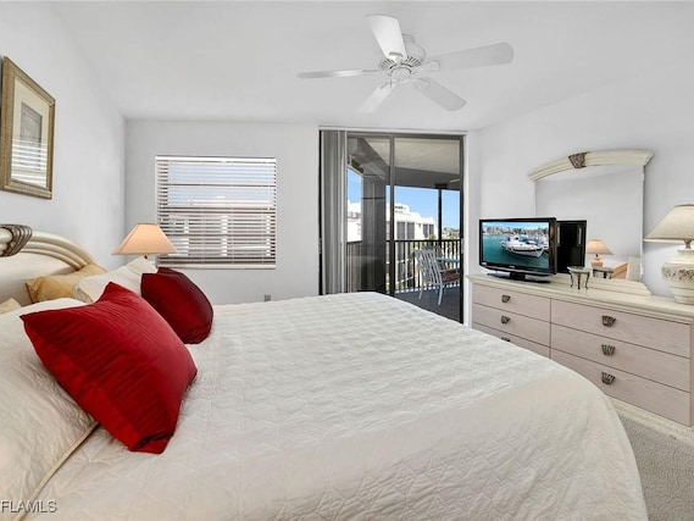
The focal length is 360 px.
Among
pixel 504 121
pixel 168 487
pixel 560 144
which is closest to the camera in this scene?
pixel 168 487

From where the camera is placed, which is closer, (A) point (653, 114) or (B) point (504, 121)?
(A) point (653, 114)

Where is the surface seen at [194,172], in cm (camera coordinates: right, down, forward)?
(-164, -95, 397)

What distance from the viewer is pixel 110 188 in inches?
130

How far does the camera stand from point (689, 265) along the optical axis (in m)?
2.11

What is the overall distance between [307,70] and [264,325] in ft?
6.37

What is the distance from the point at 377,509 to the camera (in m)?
0.82

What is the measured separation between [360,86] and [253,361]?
2.44 meters

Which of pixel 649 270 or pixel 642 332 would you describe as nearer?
pixel 642 332

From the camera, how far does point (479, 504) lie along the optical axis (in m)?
0.91

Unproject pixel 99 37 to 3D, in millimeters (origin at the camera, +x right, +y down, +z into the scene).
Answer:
(-1562, -1414, 2346)

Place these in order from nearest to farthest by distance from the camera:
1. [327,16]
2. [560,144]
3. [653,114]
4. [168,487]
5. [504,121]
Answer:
[168,487], [327,16], [653,114], [560,144], [504,121]

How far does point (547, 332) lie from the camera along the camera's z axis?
2.76 m

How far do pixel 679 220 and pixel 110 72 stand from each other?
4.09 meters

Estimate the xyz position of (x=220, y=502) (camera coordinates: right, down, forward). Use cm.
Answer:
(-26, 49, 75)

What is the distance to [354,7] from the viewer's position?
1975 millimetres

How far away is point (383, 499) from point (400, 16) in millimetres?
2291

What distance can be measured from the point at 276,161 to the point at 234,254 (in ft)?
3.69

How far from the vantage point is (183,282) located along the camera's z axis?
188 centimetres

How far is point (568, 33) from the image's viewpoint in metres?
2.15

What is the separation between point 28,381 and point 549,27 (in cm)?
285

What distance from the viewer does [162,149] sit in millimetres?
3846
